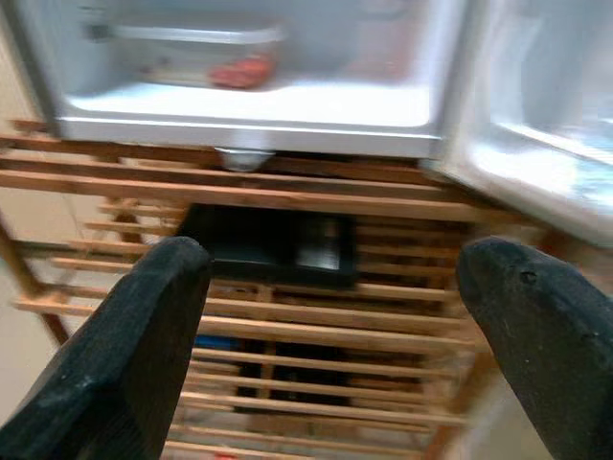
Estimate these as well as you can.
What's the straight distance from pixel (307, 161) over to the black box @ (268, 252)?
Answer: 5.8 inches
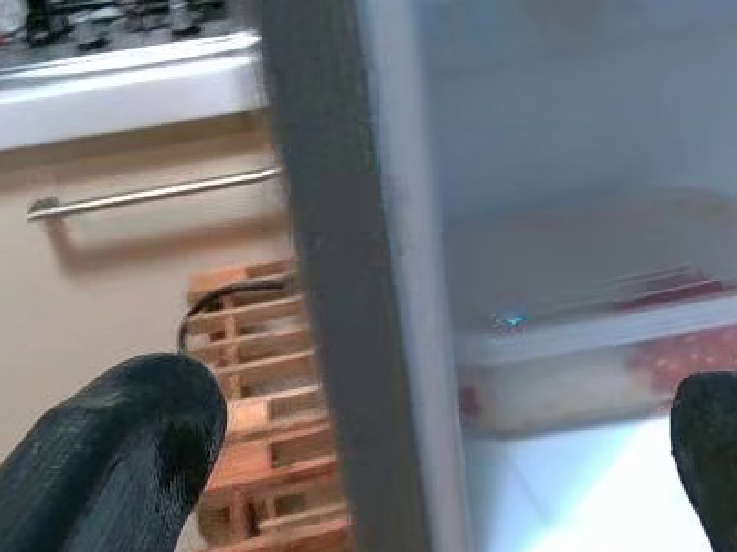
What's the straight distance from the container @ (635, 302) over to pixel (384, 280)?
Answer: 6.2 inches
